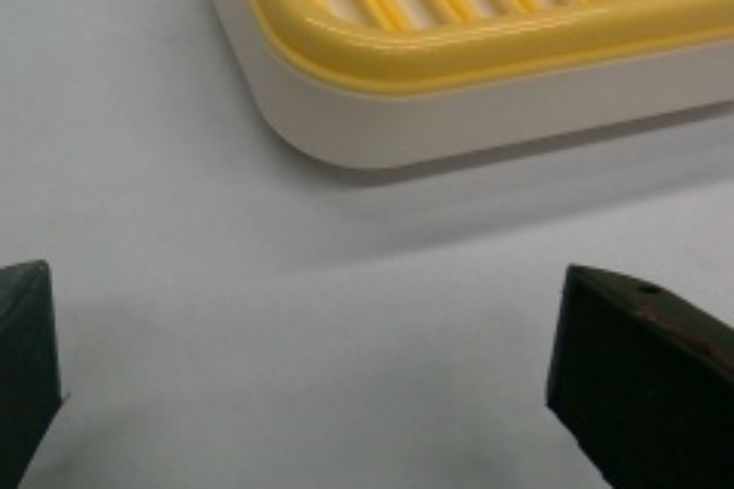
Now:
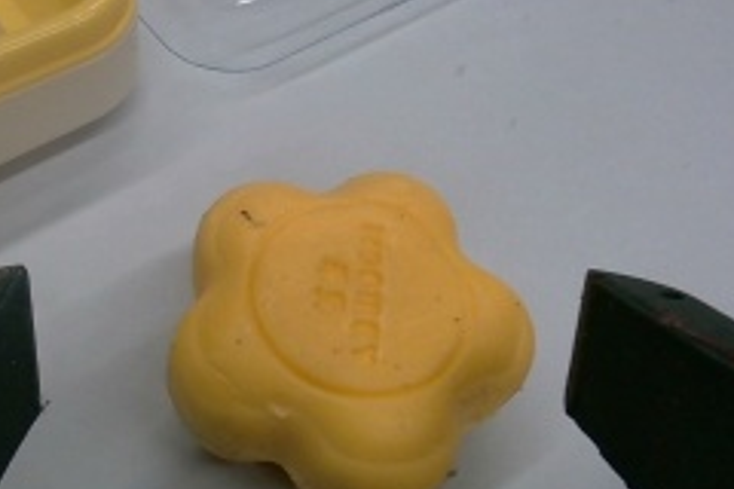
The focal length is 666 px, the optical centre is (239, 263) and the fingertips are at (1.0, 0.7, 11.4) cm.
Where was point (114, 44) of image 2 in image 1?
out of view
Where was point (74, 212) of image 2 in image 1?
[717, 184]
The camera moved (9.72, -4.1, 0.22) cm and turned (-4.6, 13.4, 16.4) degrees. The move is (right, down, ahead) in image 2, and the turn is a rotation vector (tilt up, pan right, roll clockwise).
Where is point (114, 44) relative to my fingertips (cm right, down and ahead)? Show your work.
In image 1: out of view, so can't triangulate
Depth ≈ 14.6 cm
Right of the camera = (x - centre x) × depth / focal length = (114 - 239) × 14.6 / 666 = -2.7 cm
Down from the camera = (y - centre y) × depth / focal length = (44 - 263) × 14.6 / 666 = -4.8 cm
From the fingertips = (right, down, depth) - fingertips = (-2.7, -4.8, 14.6) - (1.0, 0.7, 11.4) = (-3.7, -5.5, 3.2) cm
Between the fingers? no
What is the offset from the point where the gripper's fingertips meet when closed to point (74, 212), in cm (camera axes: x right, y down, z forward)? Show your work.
In image 1: (717, 184)
Lens distortion: small
Without the rotation = (717, 184) rotated by (4.6, -13.4, -16.4) degrees = (477, 44)
Parallax in x = 477 - 74 = 403 px
Pixels from centre = 477 - 239 = 238 px
Depth = (focal length × move right - pixels from centre × move ahead) / parallax = (666 × 9.72 - 238 × 0.22) / 403 = (6473.52 - 52.36) / 403 = 6421.16 / 403 = 15.9 cm
Right of the camera = (x - centre x) × depth / focal length = (74 - 239) × 15.9 / 666 = -3.9 cm
Down from the camera = (y - centre y) × depth / focal length = (212 - 263) × 15.9 / 666 = -1.2 cm
From the fingertips = (right, down, depth) - fingertips = (-3.9, -1.2, 15.9) - (1.0, 0.7, 11.4) = (-4.9, -1.9, 4.5) cm
Between the fingers? no
